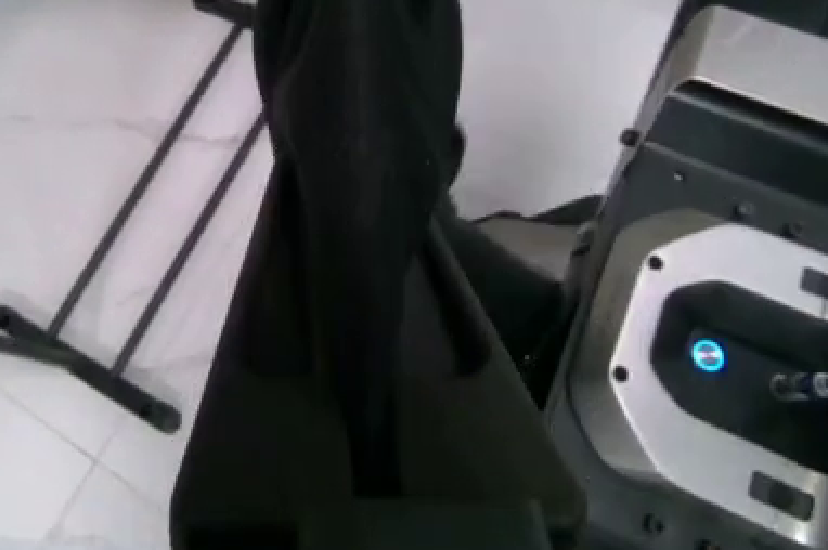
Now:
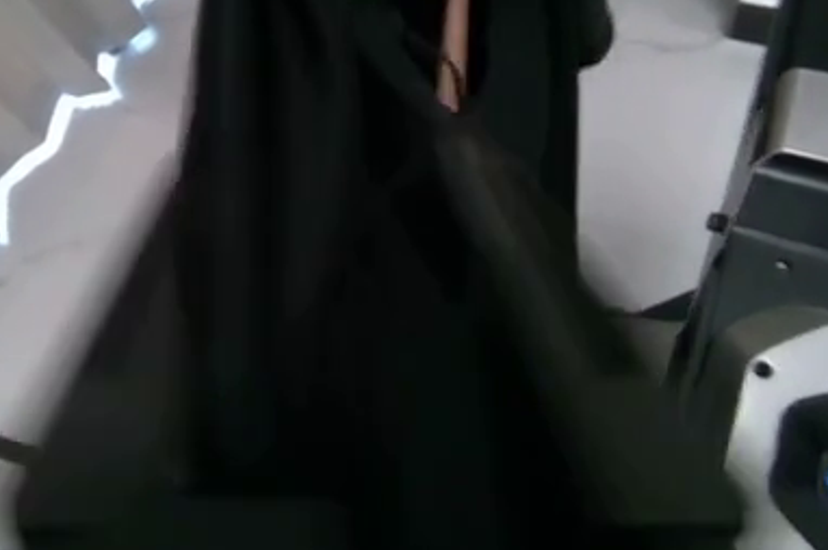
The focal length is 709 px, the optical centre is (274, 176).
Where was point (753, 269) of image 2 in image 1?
[654, 179]
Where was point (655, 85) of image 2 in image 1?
[568, 8]
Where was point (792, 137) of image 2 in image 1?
[703, 67]
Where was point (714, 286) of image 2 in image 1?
[620, 192]
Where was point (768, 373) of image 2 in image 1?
[659, 265]
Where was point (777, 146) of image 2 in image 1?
[689, 74]
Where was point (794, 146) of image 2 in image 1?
[704, 75]
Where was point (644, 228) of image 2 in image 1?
[544, 142]
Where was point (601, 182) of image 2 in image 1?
[510, 98]
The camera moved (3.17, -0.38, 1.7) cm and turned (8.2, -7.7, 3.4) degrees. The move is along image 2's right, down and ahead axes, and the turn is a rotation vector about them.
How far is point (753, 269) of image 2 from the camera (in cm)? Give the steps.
Match in image 1: (654, 179)
Lens distortion: small
With the camera's turn undone = (654, 179) rotated by (-8.2, 7.7, -3.4) degrees = (794, 258)
Disparity in x = 794 - 753 = 41 px
Pixels from centre = 794 - 274 = 520 px
Depth = (focal length * move right - pixels from centre * move ahead) / disparity = (709 * 3.17 - 520 * 1.7) / 41 = (2247.53 - 884) / 41 = 1363.53 / 41 = 33.3 cm
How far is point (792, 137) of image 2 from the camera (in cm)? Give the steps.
Match in image 1: (703, 67)
Lens distortion: small
With the camera's turn undone = (703, 67) rotated by (-8.2, 7.7, -3.4) degrees = (832, 134)
Disparity in x = 832 - 792 = 40 px
Pixels from centre = 832 - 274 = 558 px
Depth = (focal length * move right - pixels from centre * move ahead) / disparity = (709 * 3.17 - 558 * 1.7) / 40 = (2247.53 - 948.6) / 40 = 1298.93 / 40 = 32.5 cm
